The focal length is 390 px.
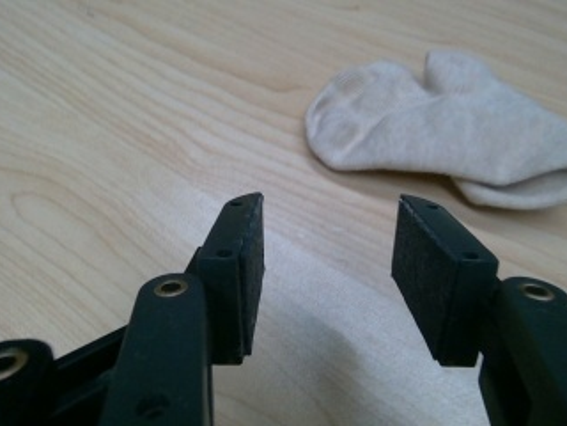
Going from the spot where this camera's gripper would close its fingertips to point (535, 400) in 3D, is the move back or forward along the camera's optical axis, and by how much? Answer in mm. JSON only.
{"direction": "back", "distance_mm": 61}

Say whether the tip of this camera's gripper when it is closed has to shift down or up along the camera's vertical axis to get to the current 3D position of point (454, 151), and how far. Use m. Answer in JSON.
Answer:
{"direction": "up", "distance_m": 0.032}

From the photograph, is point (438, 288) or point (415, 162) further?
point (415, 162)

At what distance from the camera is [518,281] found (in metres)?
0.068

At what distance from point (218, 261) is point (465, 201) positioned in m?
0.131

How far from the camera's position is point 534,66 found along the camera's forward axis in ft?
0.756

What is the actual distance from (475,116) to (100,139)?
0.167 metres

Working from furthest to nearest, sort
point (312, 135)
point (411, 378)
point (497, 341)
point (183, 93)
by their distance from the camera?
point (183, 93) → point (312, 135) → point (411, 378) → point (497, 341)

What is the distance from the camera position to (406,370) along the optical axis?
123 millimetres

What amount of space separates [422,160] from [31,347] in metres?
0.140

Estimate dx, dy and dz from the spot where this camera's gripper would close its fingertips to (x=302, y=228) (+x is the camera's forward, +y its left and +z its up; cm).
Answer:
(4.1, 0.6, 0.0)

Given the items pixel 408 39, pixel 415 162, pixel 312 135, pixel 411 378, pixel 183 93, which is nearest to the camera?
pixel 411 378

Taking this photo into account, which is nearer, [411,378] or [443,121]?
[411,378]

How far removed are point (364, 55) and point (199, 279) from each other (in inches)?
7.67

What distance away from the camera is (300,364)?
0.403 ft

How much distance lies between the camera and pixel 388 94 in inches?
7.28

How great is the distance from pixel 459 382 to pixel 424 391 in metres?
0.013

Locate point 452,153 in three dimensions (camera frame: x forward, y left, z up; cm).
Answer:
(15.4, -6.9, 2.4)

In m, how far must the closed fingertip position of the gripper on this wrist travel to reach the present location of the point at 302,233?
0.040

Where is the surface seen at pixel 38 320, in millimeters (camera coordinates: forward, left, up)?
(127, 79, -35)

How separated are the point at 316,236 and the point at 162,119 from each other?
9.4 centimetres

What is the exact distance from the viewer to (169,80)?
7.88 inches

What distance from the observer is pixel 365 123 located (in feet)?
0.578

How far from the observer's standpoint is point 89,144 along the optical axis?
0.172 metres

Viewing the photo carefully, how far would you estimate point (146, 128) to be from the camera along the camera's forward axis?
180mm

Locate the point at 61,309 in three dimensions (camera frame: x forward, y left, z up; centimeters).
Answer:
(12.9, 7.3, -3.2)

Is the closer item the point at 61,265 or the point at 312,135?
the point at 61,265
